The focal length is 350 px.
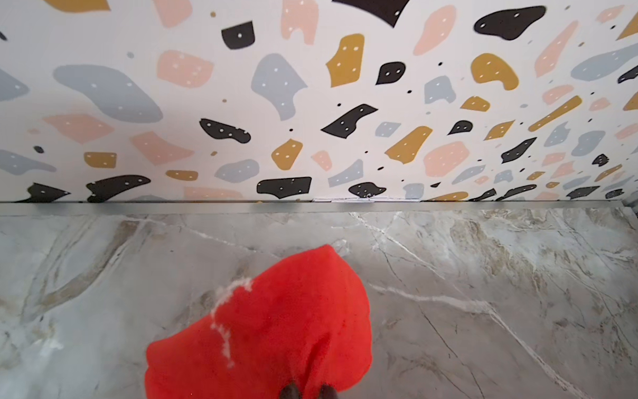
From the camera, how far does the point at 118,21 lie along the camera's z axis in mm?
182

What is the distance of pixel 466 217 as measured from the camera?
44.3 centimetres

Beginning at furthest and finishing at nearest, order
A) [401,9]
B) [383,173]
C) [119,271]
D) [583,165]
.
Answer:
[583,165]
[383,173]
[119,271]
[401,9]

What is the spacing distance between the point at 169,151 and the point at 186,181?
0.041 metres

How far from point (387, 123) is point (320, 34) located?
114mm

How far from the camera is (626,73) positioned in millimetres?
331

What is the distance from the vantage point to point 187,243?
296mm

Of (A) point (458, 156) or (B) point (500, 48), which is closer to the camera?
(B) point (500, 48)

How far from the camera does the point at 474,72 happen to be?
0.925 feet

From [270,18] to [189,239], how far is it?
0.586 ft

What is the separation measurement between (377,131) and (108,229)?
0.770ft

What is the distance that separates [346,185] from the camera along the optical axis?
387 millimetres

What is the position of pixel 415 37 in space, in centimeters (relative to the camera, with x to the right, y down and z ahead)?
(6.4, -10.0, 23.9)

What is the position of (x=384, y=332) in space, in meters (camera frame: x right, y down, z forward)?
(0.059, 0.115, 0.327)

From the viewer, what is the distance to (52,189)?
10.90 inches

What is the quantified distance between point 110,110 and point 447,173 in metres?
0.342

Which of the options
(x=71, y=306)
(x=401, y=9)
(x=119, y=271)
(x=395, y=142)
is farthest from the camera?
(x=395, y=142)

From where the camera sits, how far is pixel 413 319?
1.133 feet

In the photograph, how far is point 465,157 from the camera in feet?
1.299

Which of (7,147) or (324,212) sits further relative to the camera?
(324,212)

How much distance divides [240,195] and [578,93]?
1.102 feet

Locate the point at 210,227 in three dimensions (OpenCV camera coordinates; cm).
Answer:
(-9.5, 2.4, 31.0)

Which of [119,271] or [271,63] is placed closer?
[271,63]
